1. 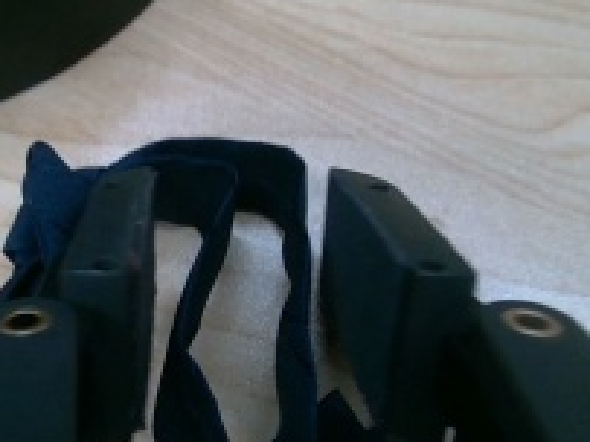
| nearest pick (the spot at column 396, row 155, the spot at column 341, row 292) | The spot at column 341, row 292. |
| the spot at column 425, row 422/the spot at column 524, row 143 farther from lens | The spot at column 524, row 143. |
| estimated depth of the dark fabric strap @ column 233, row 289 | 11.4 centimetres. |
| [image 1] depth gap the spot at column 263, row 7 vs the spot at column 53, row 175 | 4.5 centimetres. |
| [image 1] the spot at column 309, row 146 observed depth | 12.8 centimetres. |
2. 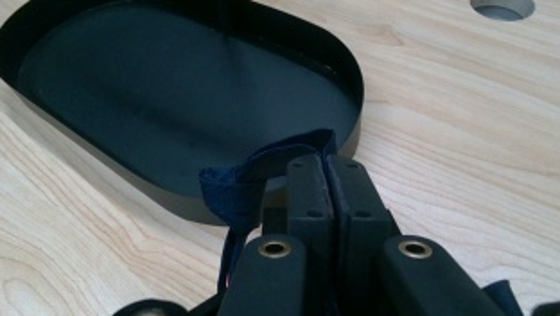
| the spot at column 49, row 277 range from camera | 20.8 centimetres. |
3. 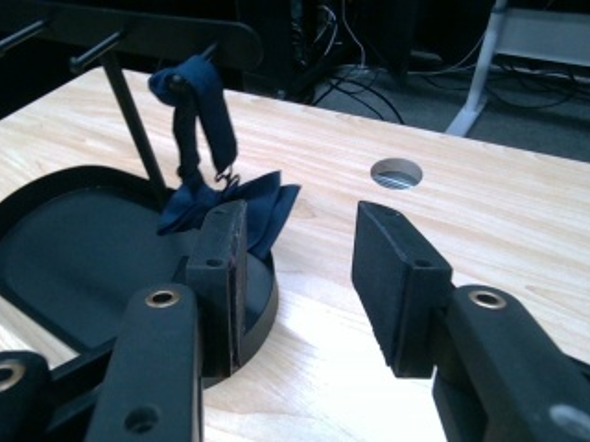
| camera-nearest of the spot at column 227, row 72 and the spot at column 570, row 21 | The spot at column 570, row 21. |
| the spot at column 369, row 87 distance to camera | 179.0 centimetres. |
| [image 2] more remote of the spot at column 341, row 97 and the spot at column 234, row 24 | The spot at column 234, row 24. |
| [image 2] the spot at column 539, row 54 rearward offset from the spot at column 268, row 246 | 20.1 centimetres. |
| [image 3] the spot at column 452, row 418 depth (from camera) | 6.8 centimetres. |
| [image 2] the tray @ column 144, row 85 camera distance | 29.3 centimetres. |
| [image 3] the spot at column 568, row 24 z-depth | 129.6 centimetres. |
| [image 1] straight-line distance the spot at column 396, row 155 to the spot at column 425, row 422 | 6.0 centimetres. |
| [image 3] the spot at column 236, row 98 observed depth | 53.8 centimetres. |
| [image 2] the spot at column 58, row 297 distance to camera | 20.1 centimetres. |
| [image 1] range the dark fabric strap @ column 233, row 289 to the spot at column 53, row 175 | 3.7 centimetres. |
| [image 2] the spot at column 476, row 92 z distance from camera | 25.9 centimetres. |
